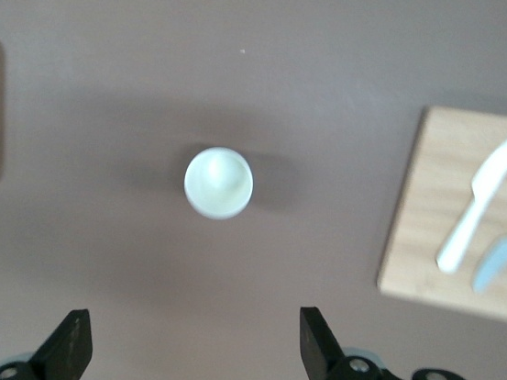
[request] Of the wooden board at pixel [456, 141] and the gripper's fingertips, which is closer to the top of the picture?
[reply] The wooden board at pixel [456, 141] is nearer the top of the picture than the gripper's fingertips.
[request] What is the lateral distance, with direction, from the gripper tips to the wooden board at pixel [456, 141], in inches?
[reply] It comes to 11.3 in right.
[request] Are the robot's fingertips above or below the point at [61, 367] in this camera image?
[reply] The robot's fingertips appear above the point at [61, 367] in the camera image.
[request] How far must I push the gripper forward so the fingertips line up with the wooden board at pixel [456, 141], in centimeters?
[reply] Estimated 25.1 cm.
